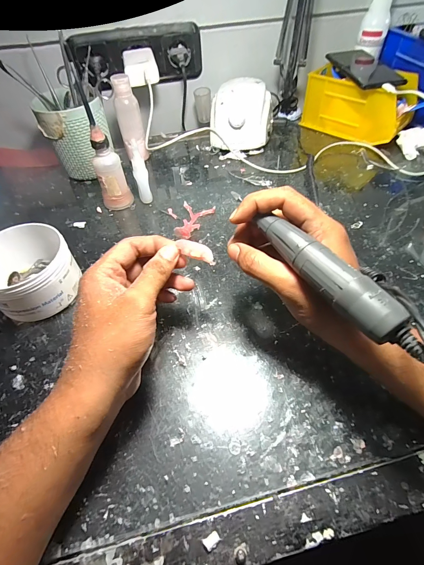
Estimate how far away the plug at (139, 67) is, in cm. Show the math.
Edge pixels: (137, 48), (143, 86)
Real span ~ 6.2 cm
Span in the image = sqrt((143 - 137)**2 + (86 - 48)**2) = 38 px
Focal length ~ 290 px
Depth = focal length * real span / span in the image = 290 * 6.2 / 38 = 47.3 cm
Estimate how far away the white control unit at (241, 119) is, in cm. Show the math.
Edge pixels: (241, 77), (241, 152)
Real span ~ 13.4 cm
Span in the image = 152 - 77 = 75 px
Depth = focal length * real span / span in the image = 290 * 13.4 / 75 = 51.8 cm
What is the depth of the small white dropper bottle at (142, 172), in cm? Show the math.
Edge pixels: (131, 141), (149, 204)
Real span ~ 9.2 cm
Span in the image = sqrt((149 - 131)**2 + (204 - 141)**2) = 66 px
Depth = focal length * real span / span in the image = 290 * 9.2 / 66 = 40.4 cm
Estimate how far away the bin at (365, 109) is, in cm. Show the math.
Edge pixels: (304, 95), (413, 112)
Real span ~ 19.6 cm
Span in the image = sqrt((413 - 304)**2 + (112 - 95)**2) = 110 px
Depth = focal length * real span / span in the image = 290 * 19.6 / 110 = 51.7 cm
